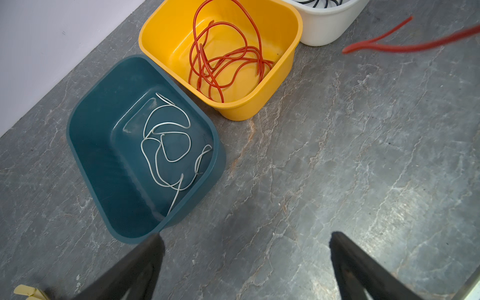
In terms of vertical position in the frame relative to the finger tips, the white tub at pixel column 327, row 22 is further up.
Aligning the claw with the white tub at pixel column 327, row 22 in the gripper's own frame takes 4 inches right and 5 inches up.
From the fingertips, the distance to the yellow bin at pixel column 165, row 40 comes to 14 inches.
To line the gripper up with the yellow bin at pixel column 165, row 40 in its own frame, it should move 5 inches left and 5 inches up.
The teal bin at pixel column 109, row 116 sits 13 inches from the gripper's fingertips.
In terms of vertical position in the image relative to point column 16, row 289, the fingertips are further up.
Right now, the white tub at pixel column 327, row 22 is 10 inches from the gripper tips.
